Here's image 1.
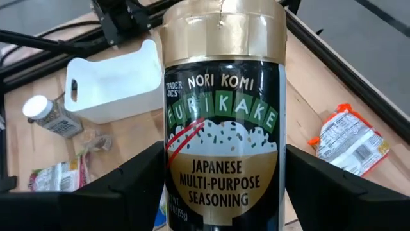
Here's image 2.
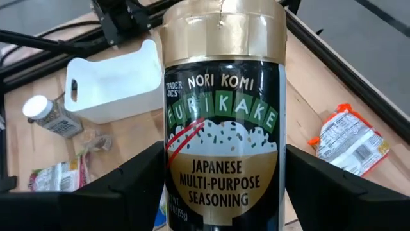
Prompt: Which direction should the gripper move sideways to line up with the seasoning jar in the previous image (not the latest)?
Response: Left

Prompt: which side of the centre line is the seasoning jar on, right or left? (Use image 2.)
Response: Left

